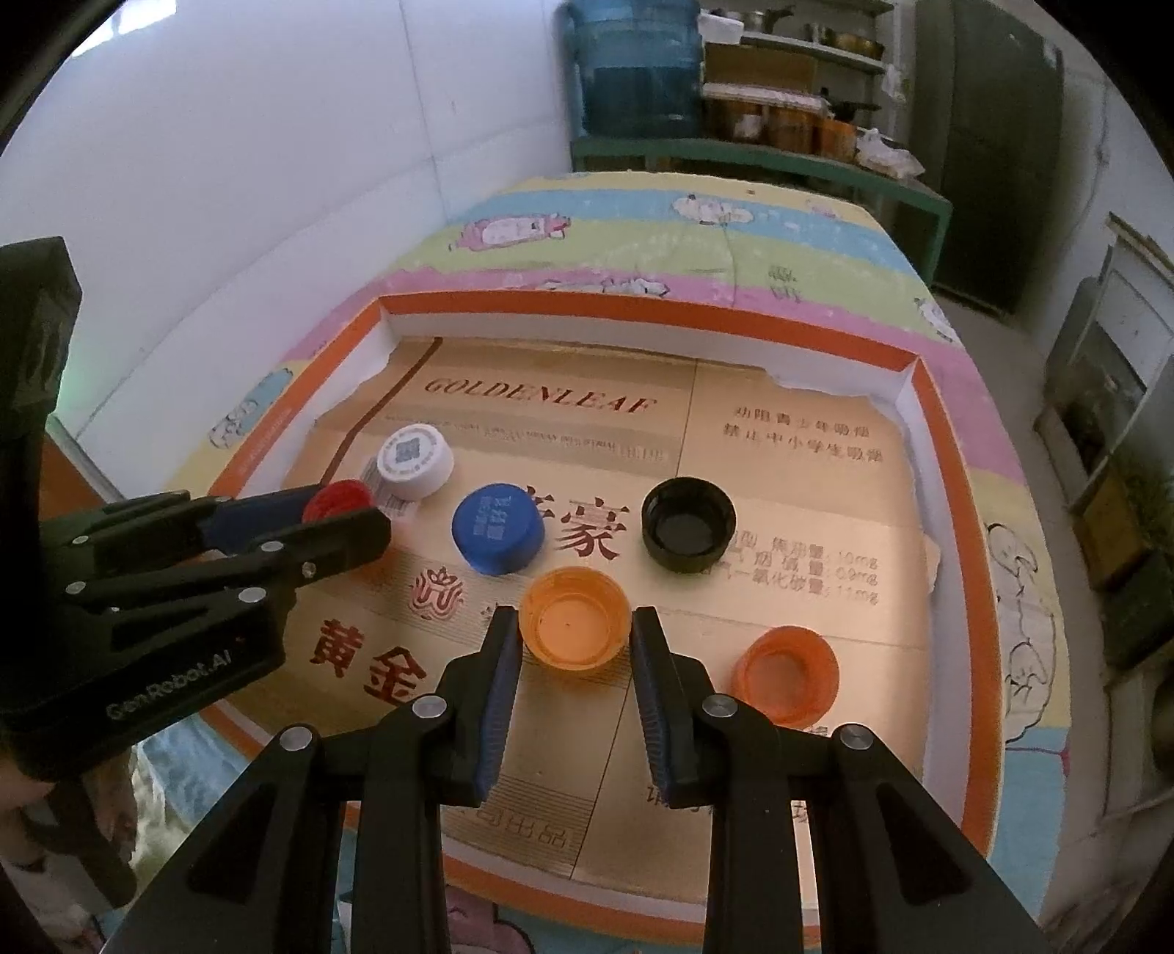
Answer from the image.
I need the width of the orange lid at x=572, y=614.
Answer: 2.9cm
